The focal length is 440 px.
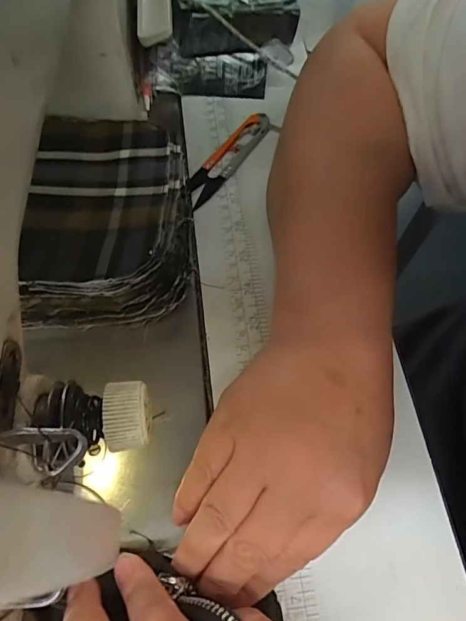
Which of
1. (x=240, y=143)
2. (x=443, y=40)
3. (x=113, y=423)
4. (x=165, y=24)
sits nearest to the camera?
(x=113, y=423)

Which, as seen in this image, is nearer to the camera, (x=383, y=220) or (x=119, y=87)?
(x=383, y=220)

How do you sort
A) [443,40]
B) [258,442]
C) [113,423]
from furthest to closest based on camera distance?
[443,40]
[258,442]
[113,423]

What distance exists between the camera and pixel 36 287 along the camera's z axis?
0.776 ft

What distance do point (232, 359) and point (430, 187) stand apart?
0.169m

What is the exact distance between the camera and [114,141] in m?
0.275

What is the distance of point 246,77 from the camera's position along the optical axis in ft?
1.153

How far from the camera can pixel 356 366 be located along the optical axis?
204 mm

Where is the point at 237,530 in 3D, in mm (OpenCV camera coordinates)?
(2, 95, 191)

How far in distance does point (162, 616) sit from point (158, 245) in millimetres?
171

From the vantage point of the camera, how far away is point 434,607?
21.8 cm

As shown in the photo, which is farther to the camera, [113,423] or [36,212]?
[36,212]

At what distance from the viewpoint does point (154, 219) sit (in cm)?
25.0

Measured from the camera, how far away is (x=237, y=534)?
191 millimetres

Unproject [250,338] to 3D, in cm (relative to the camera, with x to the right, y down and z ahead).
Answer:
(1.1, 1.7, 27.5)

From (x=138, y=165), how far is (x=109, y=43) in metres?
0.074

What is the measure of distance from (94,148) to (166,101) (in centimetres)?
10.8

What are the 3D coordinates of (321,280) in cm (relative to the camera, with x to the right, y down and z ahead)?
(4.6, -1.6, 22.7)

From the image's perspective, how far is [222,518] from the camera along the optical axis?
19.2 centimetres

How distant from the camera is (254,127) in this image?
0.333m

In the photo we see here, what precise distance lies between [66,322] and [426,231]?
29.1 cm

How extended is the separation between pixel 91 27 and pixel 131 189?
3.65 inches

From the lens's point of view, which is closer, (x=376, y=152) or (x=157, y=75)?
(x=376, y=152)
